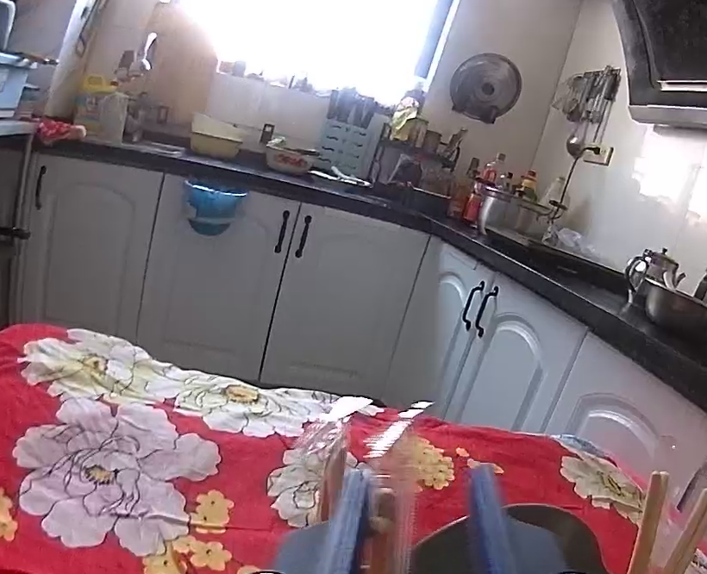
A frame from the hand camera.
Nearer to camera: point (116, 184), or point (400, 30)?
point (116, 184)
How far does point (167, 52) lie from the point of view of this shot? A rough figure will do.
roughly 1.8 metres
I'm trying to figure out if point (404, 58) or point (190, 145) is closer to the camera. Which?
point (190, 145)
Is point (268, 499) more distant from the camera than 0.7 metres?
no
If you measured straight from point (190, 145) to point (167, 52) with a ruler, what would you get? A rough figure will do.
roughly 0.4 metres
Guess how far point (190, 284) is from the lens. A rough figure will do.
roughly 1.5 metres
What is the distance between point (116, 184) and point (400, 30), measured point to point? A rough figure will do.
roughly 1.3 metres
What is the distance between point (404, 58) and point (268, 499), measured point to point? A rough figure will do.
roughly 2.0 metres
